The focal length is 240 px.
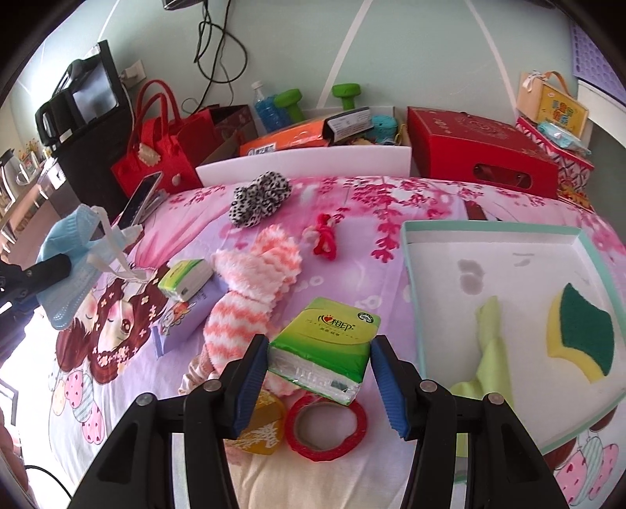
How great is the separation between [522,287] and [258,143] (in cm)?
50.5

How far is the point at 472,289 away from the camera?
7.95 inches

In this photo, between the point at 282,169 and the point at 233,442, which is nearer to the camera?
the point at 233,442

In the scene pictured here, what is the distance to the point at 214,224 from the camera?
1.086 ft

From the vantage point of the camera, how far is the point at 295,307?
0.226m

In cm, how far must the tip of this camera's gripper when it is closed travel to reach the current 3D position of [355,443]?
8.0

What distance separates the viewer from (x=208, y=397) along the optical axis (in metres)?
0.070

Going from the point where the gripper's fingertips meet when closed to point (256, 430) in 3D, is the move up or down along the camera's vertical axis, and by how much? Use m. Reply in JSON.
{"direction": "down", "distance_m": 0.072}

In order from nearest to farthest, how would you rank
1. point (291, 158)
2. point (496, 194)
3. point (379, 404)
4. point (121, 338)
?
point (379, 404)
point (121, 338)
point (496, 194)
point (291, 158)

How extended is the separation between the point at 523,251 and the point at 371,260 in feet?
0.649

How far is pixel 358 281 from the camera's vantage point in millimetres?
233

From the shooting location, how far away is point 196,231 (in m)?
0.330

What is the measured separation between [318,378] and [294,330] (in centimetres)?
2.9

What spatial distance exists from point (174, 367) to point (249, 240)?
177 millimetres

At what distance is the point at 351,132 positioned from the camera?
15.03 inches

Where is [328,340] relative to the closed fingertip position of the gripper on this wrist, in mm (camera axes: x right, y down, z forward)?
(5, -4, -10)

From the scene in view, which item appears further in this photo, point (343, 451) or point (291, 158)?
point (291, 158)

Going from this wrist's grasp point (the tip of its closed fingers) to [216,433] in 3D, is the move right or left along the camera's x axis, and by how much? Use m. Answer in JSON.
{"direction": "left", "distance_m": 0.032}

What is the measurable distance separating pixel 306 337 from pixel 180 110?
0.862 metres

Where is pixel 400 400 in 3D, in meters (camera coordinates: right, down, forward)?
(0.029, 0.044, 0.073)

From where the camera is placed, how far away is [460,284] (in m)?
0.209

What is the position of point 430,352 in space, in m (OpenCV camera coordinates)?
(0.093, 0.062, 0.176)

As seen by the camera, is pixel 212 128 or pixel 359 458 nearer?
pixel 359 458

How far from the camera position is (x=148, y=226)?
37.8cm

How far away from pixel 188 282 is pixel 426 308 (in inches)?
9.14

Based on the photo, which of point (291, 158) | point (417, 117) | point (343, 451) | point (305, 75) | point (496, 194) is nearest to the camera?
point (343, 451)

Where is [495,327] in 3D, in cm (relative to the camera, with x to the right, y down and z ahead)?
(14.4, 4.1, 15.2)
